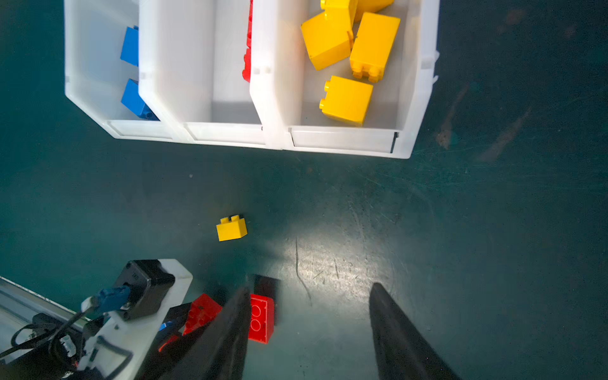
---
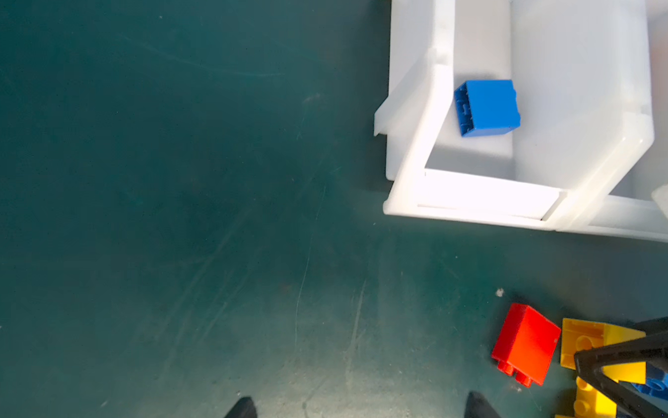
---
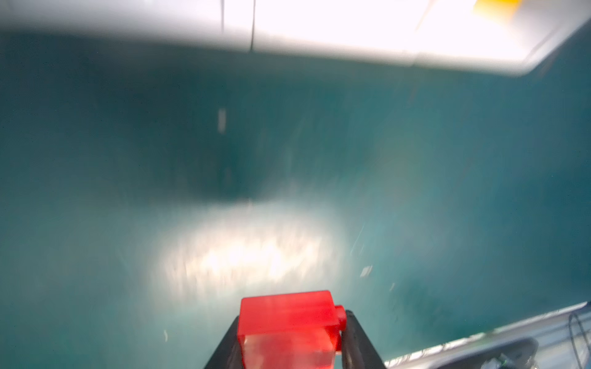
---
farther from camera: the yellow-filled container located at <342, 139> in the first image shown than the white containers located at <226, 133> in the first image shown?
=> No
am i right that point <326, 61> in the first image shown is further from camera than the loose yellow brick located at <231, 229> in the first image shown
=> No
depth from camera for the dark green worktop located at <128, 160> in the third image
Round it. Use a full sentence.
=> In camera coordinates, the dark green worktop located at <128, 160> in the third image has a depth of 14 centimetres.
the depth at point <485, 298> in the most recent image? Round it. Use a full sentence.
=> The camera is separated from point <485, 298> in the most recent image by 29 centimetres.
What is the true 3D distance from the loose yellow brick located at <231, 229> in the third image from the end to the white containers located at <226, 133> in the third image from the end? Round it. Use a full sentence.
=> Taking depth into account, the loose yellow brick located at <231, 229> in the third image from the end and the white containers located at <226, 133> in the third image from the end are 11 centimetres apart.
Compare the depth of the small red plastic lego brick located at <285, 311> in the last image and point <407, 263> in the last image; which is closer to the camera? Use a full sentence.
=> Comparing how far the small red plastic lego brick located at <285, 311> in the last image and point <407, 263> in the last image are from the camera, the nearer is the small red plastic lego brick located at <285, 311> in the last image.
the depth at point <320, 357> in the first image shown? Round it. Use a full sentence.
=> The estimated depth of point <320, 357> in the first image shown from the camera is 25 centimetres.
